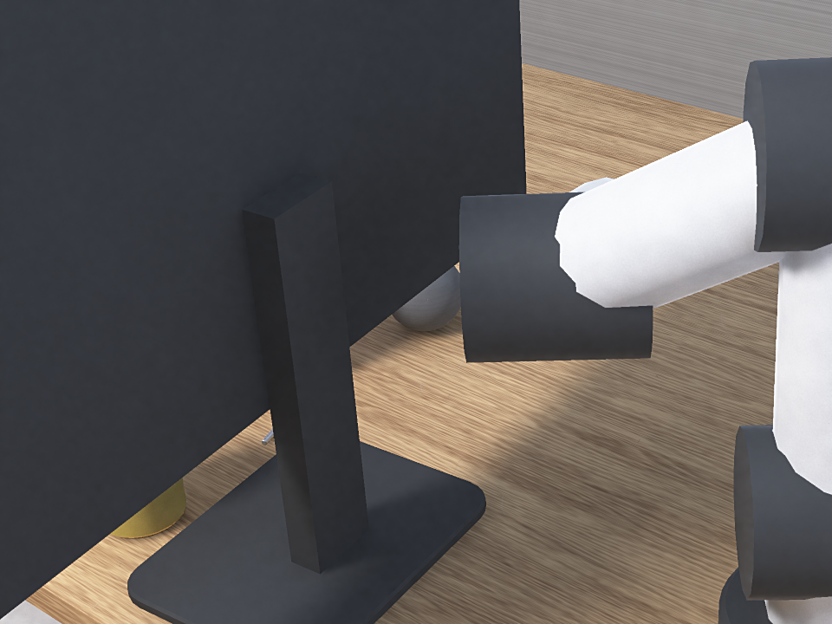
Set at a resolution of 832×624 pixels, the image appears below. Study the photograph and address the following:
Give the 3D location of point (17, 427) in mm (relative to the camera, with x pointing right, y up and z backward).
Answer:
(-210, -61, -851)

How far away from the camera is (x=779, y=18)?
158.9cm

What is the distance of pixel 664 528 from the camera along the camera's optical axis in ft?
3.654

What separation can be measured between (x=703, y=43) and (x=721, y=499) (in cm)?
67.0

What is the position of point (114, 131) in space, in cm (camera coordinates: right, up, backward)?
(-16.0, 9.6, -85.4)

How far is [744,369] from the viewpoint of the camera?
1.274m

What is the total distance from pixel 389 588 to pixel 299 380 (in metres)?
0.162

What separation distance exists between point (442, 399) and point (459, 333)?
9.9 centimetres

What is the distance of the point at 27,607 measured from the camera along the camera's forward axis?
6.641ft

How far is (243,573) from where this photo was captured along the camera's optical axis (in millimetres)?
1088

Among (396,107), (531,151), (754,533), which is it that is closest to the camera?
(754,533)

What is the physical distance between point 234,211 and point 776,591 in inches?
15.08

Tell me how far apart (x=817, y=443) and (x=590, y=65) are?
94.9 cm

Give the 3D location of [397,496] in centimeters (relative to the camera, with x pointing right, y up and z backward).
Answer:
(-1.3, -13.1, -114.9)

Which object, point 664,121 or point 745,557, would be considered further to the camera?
point 664,121

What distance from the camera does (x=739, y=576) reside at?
1013mm

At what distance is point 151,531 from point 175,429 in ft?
0.668

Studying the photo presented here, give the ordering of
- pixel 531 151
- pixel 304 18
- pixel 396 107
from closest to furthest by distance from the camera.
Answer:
pixel 304 18
pixel 396 107
pixel 531 151

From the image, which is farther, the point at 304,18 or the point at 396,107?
the point at 396,107

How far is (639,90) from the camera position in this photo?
174.3 cm

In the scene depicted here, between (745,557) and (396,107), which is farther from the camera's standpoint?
(396,107)

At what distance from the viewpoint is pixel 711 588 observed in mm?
1057

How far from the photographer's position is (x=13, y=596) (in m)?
0.881
